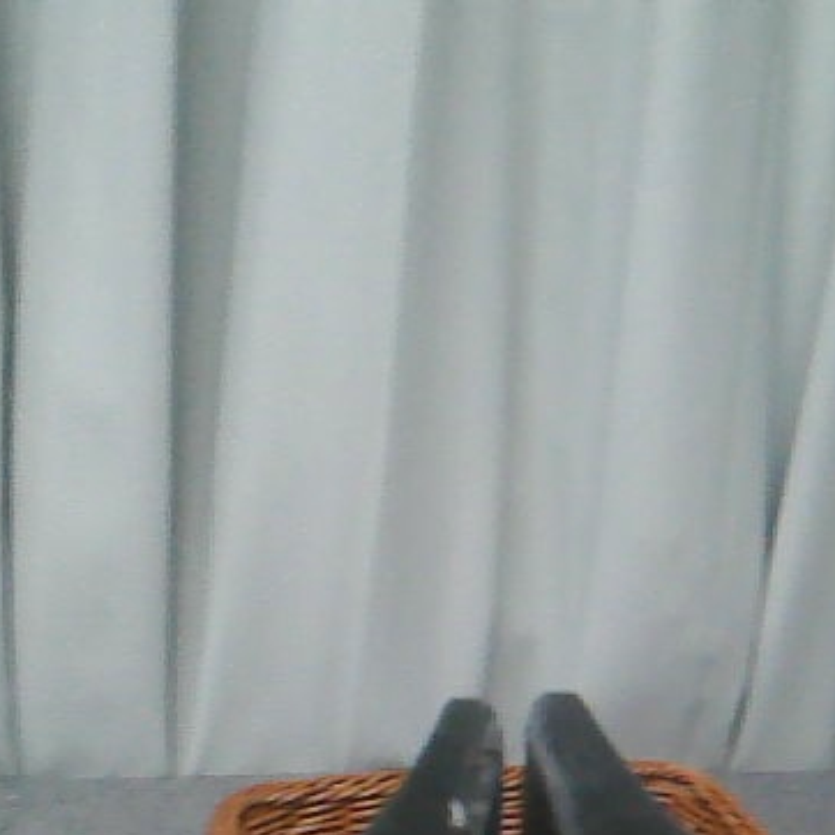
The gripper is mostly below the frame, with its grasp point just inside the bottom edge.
Q1. Straight-line distance, gripper fingertips to the brown wicker basket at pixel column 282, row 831 in cm?
A1. Distance from the claw tips to the brown wicker basket is estimated at 42.4cm.

